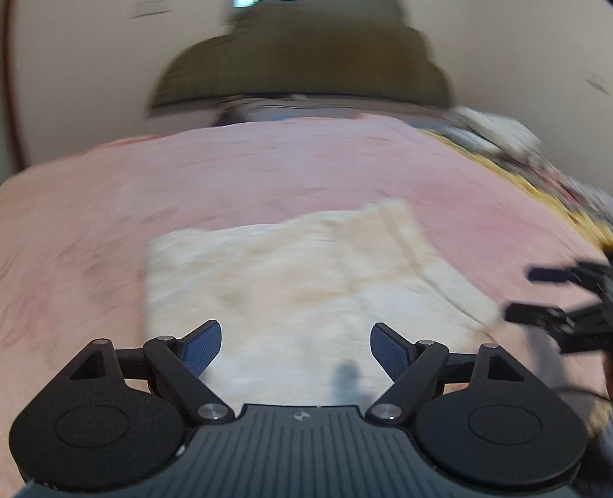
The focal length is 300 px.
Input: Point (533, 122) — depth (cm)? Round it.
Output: 153cm
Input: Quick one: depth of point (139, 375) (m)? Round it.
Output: 0.08m
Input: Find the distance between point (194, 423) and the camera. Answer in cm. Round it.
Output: 6cm
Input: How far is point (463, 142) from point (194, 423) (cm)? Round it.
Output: 120cm
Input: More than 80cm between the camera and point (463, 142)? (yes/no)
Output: Yes
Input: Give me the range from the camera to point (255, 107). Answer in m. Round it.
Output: 1.16m
